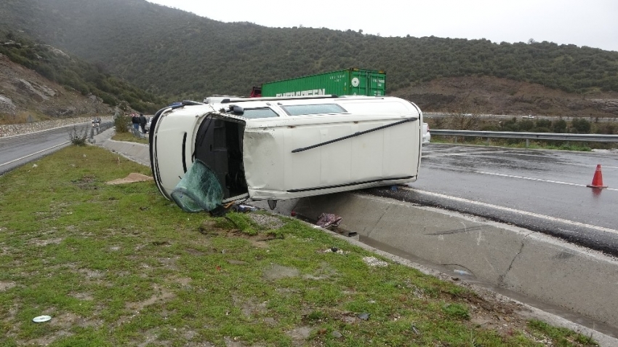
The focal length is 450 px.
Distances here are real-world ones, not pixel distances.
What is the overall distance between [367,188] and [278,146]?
2.21 m

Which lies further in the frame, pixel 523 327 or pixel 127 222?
pixel 127 222

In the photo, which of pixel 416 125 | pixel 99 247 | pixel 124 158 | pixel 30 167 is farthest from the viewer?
pixel 124 158

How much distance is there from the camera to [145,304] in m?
3.81

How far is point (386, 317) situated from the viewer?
12.0ft

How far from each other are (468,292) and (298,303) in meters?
1.65

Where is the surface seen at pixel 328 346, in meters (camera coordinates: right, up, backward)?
(0.14, -1.22, -3.21)

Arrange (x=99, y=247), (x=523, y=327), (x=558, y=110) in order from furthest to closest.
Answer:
(x=558, y=110), (x=99, y=247), (x=523, y=327)

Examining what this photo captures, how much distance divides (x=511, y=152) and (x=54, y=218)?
1432cm

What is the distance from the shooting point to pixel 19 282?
4246 mm

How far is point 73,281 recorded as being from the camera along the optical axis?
4254 mm

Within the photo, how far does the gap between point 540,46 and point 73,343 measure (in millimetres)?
63583

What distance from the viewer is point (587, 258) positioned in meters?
4.48

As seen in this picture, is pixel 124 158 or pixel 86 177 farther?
pixel 124 158

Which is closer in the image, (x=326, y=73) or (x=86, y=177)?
(x=86, y=177)

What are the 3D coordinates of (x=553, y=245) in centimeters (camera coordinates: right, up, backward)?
(259, -76, -480)

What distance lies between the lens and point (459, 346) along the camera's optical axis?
3270mm

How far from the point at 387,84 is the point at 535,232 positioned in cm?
4808

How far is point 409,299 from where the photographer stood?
4062 millimetres

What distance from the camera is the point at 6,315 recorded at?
3.56 meters

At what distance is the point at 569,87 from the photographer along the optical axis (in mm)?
45312

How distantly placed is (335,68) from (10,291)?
55.7 m

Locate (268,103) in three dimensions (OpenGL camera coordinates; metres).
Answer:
(-0.66, 1.14, -7.40)
